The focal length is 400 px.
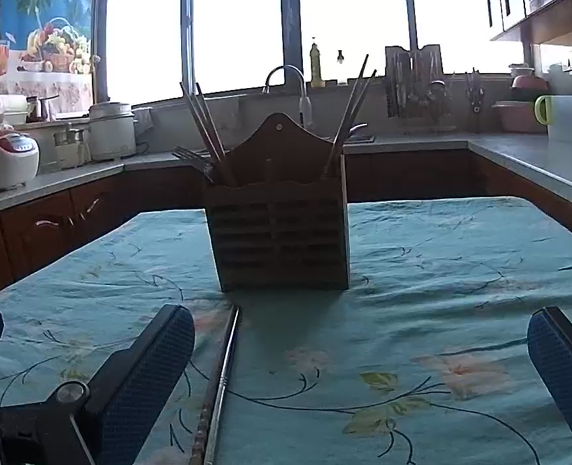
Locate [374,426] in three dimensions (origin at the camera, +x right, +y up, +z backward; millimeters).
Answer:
(48, -118, -218)

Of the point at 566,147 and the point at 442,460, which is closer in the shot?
the point at 442,460

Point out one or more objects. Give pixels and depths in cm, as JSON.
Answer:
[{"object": "teal floral-cloth worktop", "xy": [415, 396], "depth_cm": 23.7}, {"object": "slatted wooden utensil holder", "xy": [279, 226], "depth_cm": 40.8}]

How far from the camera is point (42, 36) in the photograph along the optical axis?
1787 mm

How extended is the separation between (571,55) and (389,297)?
1646mm

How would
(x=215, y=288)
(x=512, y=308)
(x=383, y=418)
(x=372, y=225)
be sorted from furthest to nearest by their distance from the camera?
(x=372, y=225) → (x=215, y=288) → (x=512, y=308) → (x=383, y=418)

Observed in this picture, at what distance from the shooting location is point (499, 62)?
1.784 m

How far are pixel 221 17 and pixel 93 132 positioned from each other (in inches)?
39.12

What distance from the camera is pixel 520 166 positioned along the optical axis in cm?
74.0

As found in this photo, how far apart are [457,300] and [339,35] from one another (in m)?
1.983

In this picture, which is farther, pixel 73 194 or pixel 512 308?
pixel 73 194

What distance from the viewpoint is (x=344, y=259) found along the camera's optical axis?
1.335 feet

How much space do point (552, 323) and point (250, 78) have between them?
2.282m

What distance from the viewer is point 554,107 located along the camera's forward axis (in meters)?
1.070

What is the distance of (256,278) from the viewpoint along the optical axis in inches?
16.95

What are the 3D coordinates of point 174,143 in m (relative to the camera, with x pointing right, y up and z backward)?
(-0.636, 0.476, -2.150)

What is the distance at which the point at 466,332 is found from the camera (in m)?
0.294

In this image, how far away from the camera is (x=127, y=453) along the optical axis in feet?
0.240
